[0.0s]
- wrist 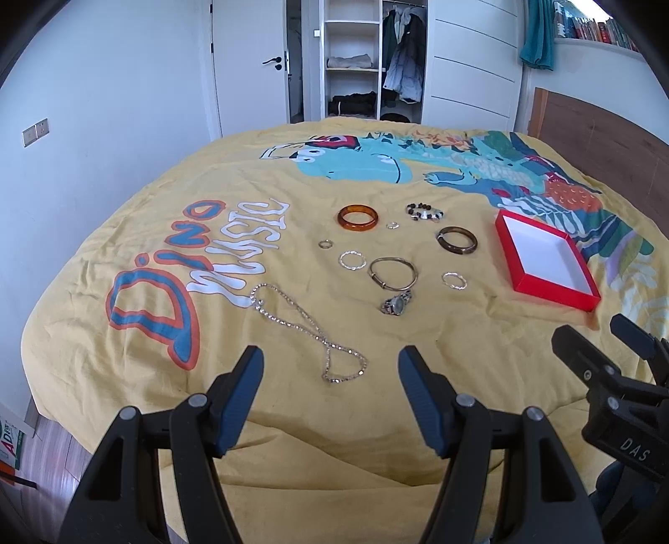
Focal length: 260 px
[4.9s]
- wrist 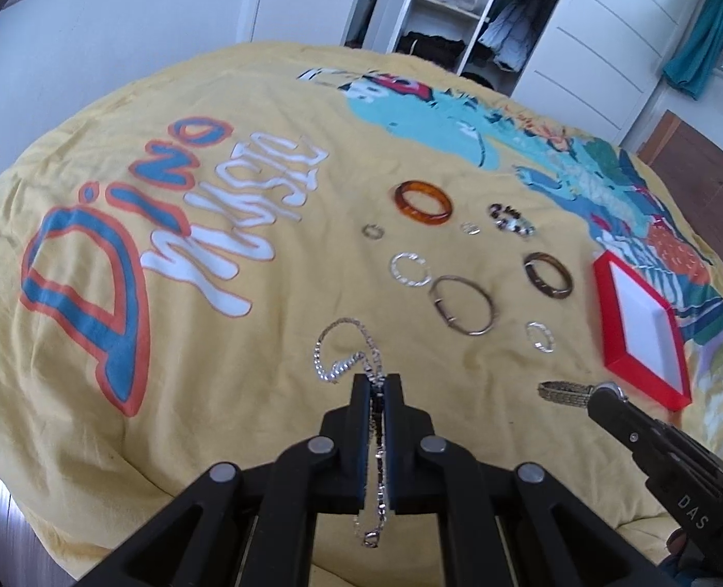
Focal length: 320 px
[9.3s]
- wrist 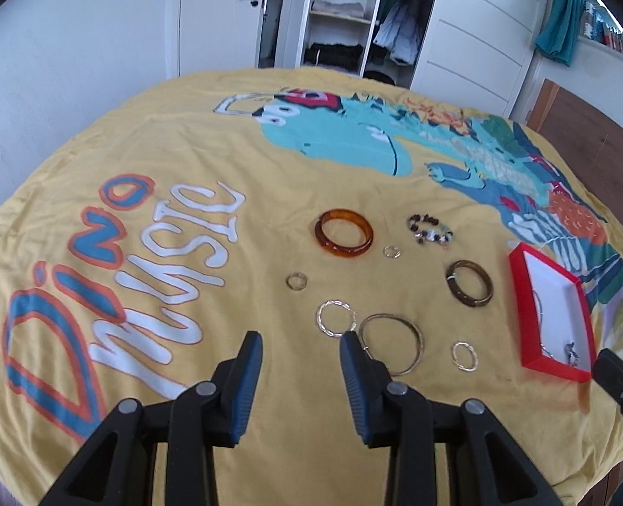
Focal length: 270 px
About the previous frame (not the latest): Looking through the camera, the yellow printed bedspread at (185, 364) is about 0.181 m away.
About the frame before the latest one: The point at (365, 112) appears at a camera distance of 0.516 m.
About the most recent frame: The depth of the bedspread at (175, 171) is 0.365 m.
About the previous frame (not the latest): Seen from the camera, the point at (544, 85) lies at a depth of 1.162 m.
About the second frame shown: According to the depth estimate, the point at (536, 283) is 0.346 m from the camera.
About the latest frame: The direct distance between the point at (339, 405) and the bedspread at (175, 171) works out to 0.386 m.
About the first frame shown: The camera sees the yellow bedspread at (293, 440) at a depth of 0.191 m.
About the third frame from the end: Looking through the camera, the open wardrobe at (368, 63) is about 1.248 m away.
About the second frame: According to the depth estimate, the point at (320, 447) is 0.073 m from the camera.
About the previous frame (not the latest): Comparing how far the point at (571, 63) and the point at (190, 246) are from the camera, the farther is the point at (571, 63).
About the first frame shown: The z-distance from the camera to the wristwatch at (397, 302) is 0.316 m.
